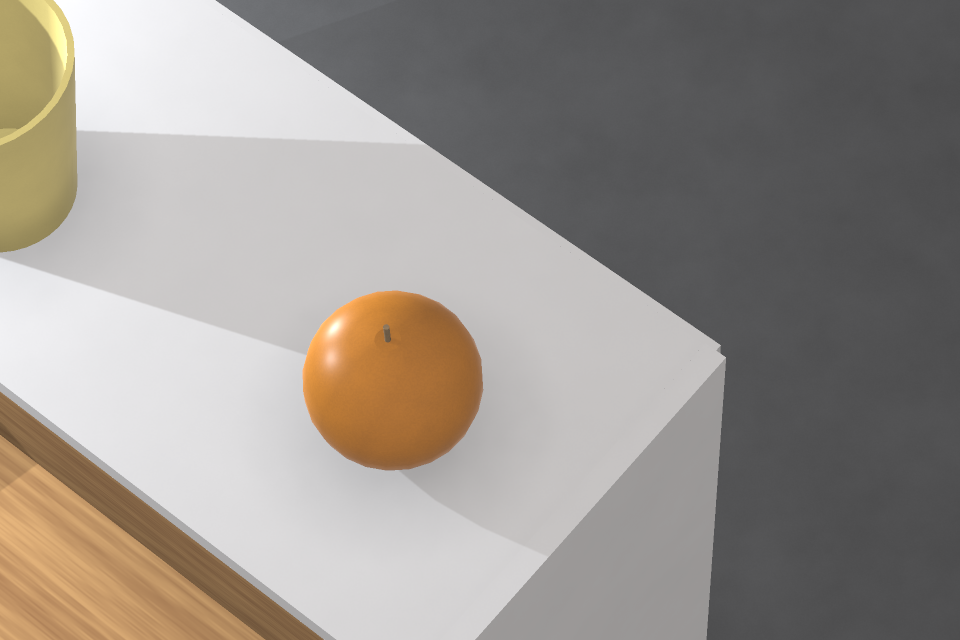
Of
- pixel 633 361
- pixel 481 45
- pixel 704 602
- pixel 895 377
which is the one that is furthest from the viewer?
pixel 481 45

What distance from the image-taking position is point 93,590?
141.5 centimetres

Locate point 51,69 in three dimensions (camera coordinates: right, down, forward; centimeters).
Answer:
(-18.2, -10.6, 129.6)

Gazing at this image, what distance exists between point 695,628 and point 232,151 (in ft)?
1.149

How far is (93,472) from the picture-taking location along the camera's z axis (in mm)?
1392

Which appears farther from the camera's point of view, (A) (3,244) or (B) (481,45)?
(B) (481,45)

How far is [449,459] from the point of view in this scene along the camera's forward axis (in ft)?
4.139

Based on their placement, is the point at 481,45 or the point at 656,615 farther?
the point at 481,45

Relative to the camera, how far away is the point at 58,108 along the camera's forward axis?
124.2cm

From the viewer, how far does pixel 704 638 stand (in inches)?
60.19

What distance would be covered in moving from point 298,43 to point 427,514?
587mm

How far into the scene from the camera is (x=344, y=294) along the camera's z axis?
1.303 metres

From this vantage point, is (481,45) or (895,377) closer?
(895,377)

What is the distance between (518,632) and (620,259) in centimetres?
46.9

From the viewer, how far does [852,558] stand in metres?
1.604

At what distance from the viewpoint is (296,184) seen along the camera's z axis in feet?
4.366

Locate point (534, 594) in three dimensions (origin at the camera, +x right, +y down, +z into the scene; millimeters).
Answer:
(22, 112, 1251)

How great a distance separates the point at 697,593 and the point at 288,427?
281mm

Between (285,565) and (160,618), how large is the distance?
0.183 meters

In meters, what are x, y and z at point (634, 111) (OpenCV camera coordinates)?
(0.088, -0.119, 1.747)

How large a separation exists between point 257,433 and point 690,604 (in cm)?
29.0

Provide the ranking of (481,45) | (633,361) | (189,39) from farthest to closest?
(481,45)
(189,39)
(633,361)

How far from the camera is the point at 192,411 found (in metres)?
1.277
